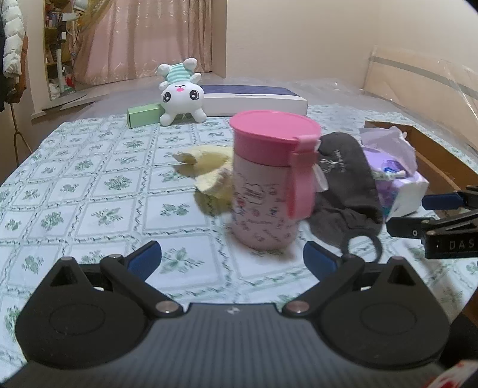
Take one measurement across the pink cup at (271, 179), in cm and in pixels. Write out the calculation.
Physical span ≈ 8.1 cm
Edge pixels: (233, 180), (315, 178)
Span in pixels = sqrt((315 - 233)^2 + (180 - 178)^2) = 82 px
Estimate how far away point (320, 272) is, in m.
0.10
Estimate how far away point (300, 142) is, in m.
0.17
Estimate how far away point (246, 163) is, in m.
0.20
